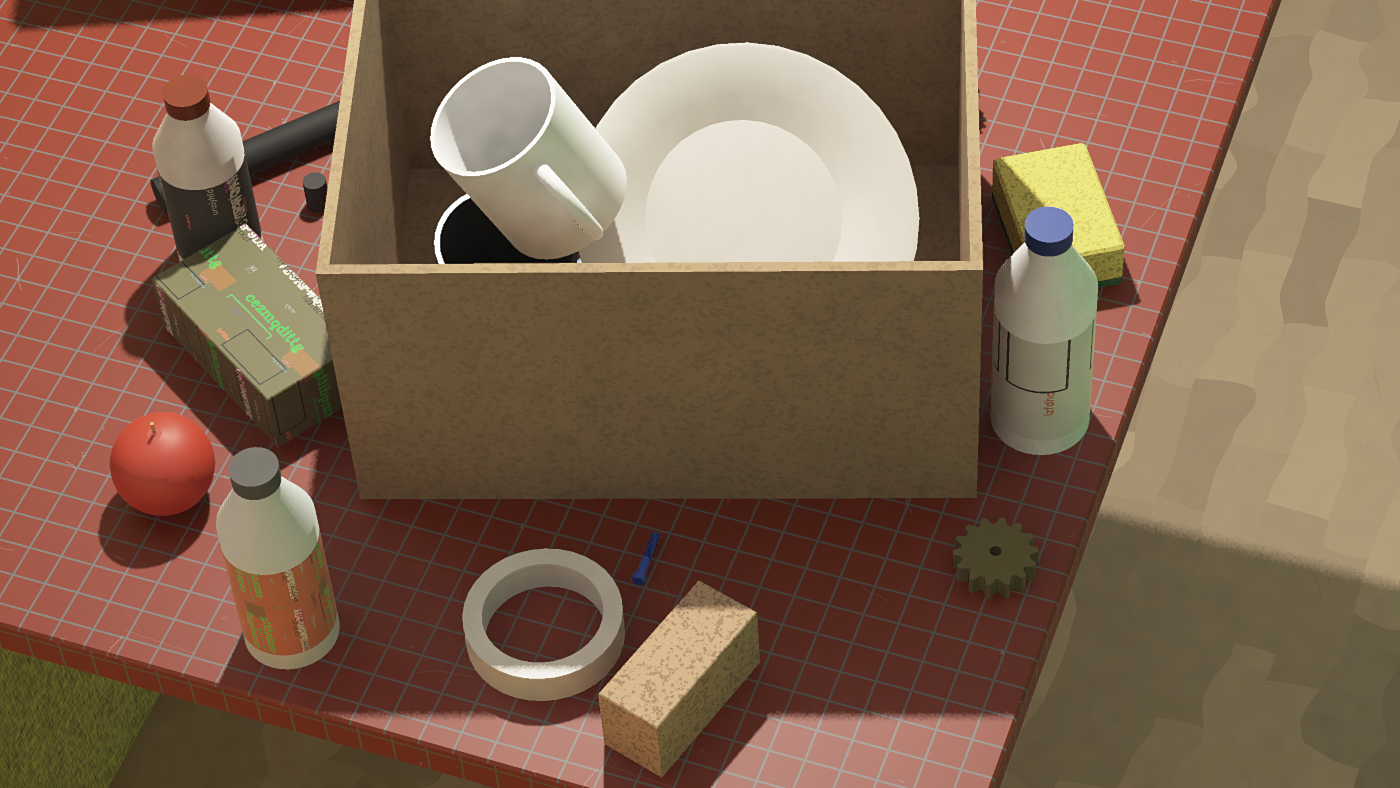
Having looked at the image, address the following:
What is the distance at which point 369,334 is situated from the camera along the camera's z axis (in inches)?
81.92

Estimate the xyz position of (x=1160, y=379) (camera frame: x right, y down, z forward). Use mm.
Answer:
(466, -15, 3435)

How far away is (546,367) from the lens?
6.887 ft

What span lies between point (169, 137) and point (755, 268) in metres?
0.45

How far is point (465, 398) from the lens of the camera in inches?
83.66

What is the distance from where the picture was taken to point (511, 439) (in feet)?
7.07

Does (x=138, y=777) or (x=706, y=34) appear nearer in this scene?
(x=706, y=34)

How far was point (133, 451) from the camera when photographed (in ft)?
7.11

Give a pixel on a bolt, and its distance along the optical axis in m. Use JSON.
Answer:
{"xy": [646, 560], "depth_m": 2.156}

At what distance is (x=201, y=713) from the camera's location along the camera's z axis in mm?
3225

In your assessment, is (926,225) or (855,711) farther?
(926,225)

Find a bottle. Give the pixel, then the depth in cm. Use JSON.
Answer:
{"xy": [276, 564], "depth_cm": 204.2}

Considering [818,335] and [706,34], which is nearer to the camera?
[818,335]

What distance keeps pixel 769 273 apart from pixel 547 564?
0.25 metres

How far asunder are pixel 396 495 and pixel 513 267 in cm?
23.6

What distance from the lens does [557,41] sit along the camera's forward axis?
229.1 centimetres

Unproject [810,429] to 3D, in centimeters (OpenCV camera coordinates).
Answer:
(7.0, 2.2, 213.7)

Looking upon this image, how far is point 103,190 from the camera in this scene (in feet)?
7.86

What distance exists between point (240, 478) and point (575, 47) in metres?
0.44
